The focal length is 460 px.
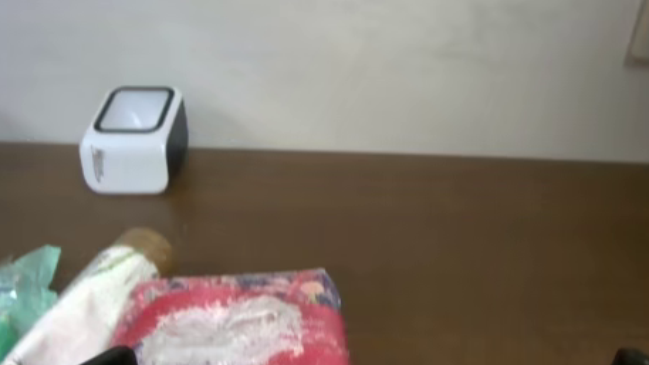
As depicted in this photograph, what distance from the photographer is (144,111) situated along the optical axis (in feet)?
1.79

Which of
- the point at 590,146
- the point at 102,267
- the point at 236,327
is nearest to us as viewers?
the point at 236,327

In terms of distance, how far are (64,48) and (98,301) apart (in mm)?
427

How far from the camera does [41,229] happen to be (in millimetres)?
466

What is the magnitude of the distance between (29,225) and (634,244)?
59.8 centimetres

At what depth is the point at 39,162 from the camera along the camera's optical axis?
1.991 feet

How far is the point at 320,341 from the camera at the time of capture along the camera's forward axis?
0.25 metres

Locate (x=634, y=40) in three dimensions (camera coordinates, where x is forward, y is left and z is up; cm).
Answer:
(53.8, -38.0, 17.5)

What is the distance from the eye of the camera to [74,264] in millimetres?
412

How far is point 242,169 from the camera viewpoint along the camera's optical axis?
1.915 feet

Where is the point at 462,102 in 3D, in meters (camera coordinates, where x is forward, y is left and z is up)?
(0.593, -0.181, 0.104)

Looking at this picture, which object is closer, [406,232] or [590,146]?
[406,232]

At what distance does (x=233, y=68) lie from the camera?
599 mm

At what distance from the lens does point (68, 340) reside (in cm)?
27.2

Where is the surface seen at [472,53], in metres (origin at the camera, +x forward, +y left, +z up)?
(0.565, -0.184, 0.160)

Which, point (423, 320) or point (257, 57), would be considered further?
point (257, 57)

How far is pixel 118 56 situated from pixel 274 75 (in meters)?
0.19

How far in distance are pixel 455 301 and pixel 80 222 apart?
0.37m

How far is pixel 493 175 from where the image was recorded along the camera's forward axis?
1.869ft

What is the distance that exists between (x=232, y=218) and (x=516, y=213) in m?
0.30

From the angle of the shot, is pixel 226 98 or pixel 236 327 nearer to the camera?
pixel 236 327

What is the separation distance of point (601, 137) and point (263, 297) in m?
0.54

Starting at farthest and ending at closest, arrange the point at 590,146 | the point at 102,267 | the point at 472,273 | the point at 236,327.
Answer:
the point at 590,146, the point at 472,273, the point at 102,267, the point at 236,327
